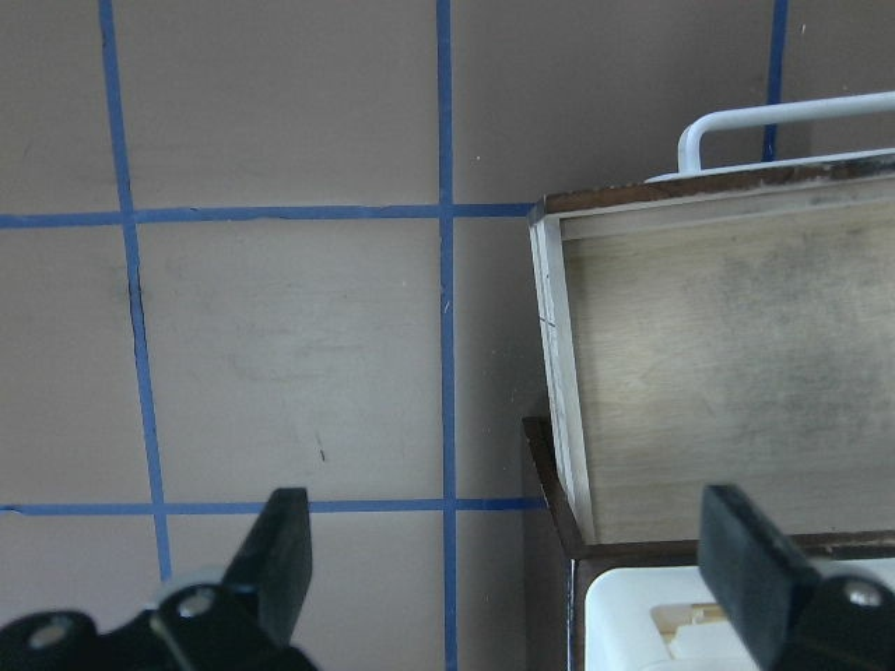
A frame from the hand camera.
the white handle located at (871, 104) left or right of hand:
right
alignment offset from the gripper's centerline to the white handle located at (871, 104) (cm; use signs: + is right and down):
20.1, -11.9
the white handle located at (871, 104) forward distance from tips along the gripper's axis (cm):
21.7
